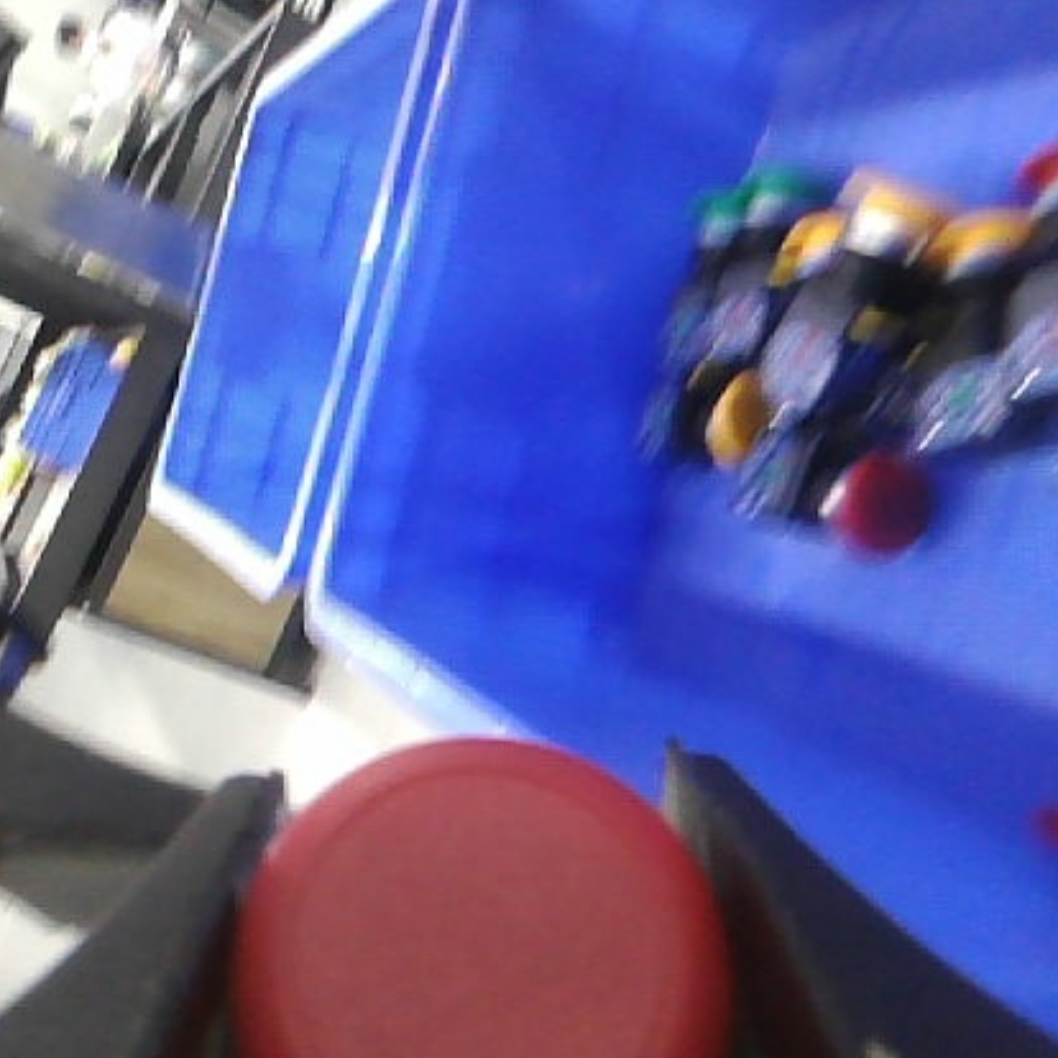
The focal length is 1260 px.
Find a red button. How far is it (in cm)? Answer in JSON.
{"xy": [484, 959], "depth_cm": 8.7}
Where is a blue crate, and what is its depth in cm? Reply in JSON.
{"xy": [272, 366], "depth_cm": 100.6}
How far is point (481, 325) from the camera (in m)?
0.56
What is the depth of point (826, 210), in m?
0.54
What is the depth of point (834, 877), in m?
0.09
